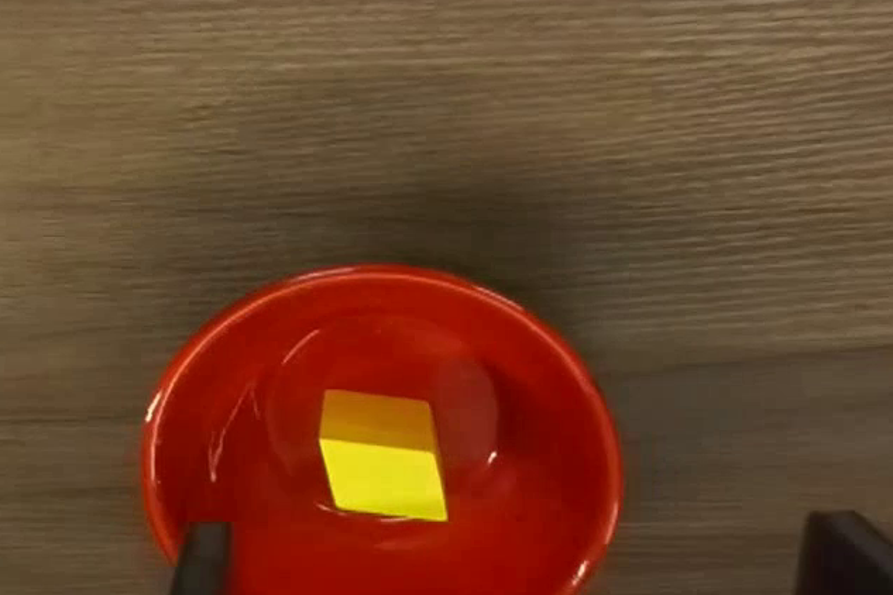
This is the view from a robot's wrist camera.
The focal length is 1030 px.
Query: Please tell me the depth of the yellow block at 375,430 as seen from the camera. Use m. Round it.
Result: About 0.36 m.
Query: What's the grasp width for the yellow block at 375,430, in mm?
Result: About 39 mm.
